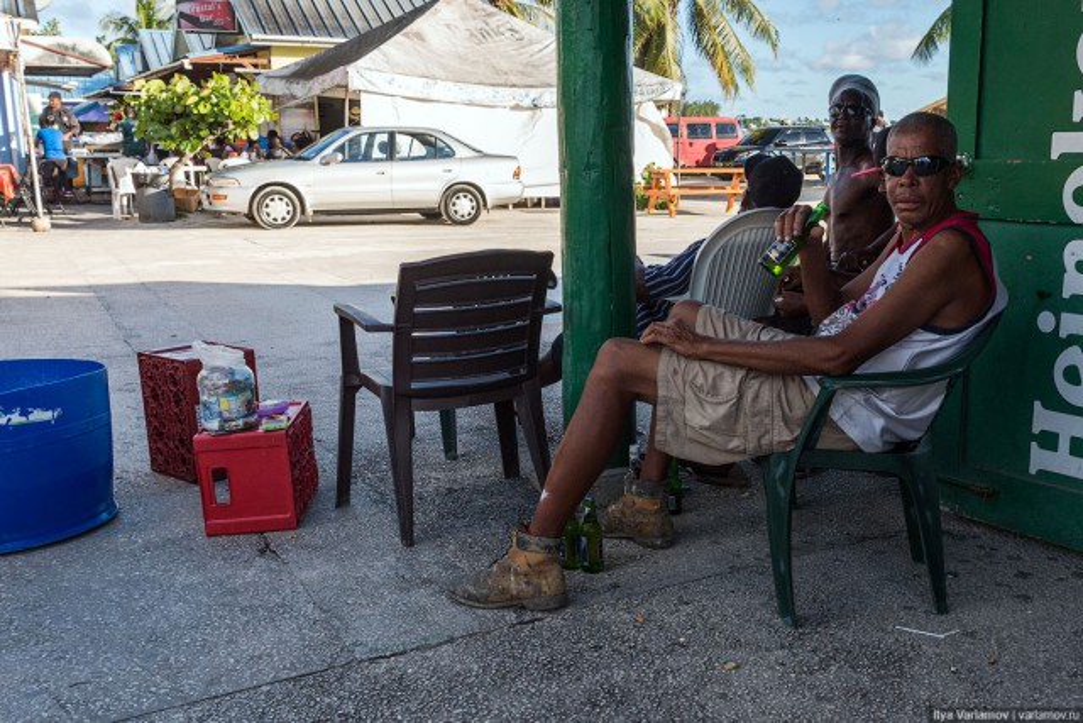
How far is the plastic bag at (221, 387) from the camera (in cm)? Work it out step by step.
Edge pixels: (222, 345), (229, 433)
Real size ≈ 32.3 cm
Size in the image = sqrt((229 - 222)^2 + (433 - 345)^2) = 88 px
Focal length ≈ 1030 px
Depth = focal length * real size / size in the image = 1030 * 32.3 / 88 = 378.1 cm
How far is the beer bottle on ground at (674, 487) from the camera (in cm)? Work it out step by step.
Edge pixels: (671, 460), (678, 514)
Real size ≈ 20.8 cm
Size in the image = sqrt((678 - 671)^2 + (514 - 460)^2) = 54 px
Depth = focal length * real size / size in the image = 1030 * 20.8 / 54 = 396.7 cm
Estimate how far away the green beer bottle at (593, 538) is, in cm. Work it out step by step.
Edge pixels: (590, 495), (593, 573)
Real size ≈ 25.6 cm
Size in the image = sqrt((593 - 590)^2 + (573 - 495)^2) = 78 px
Depth = focal length * real size / size in the image = 1030 * 25.6 / 78 = 338.1 cm
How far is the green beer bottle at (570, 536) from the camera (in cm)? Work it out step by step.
Edge pixels: (577, 510), (576, 570)
Real size ≈ 19.6 cm
Size in the image = sqrt((577 - 576)^2 + (570 - 510)^2) = 60 px
Depth = focal length * real size / size in the image = 1030 * 19.6 / 60 = 336.5 cm
